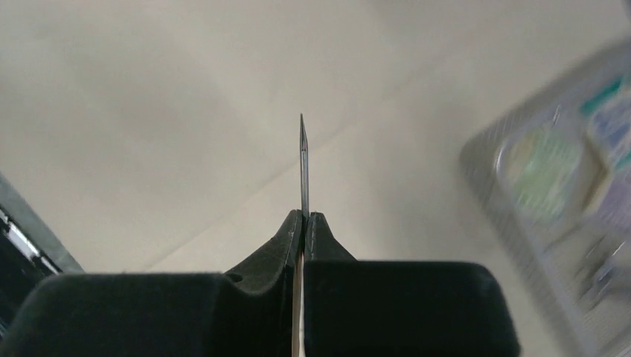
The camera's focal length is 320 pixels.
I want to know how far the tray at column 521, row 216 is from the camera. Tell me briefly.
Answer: Roughly 334 mm from the viewpoint.
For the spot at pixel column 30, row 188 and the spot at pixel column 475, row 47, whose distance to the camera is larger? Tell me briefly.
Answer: The spot at pixel column 475, row 47, by depth.
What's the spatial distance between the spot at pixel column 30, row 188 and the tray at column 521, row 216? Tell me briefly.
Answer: Around 465 mm, point to point.
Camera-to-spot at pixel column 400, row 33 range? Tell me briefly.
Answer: 314 mm.
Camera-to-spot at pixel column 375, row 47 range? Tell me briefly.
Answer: Maybe 312 mm.
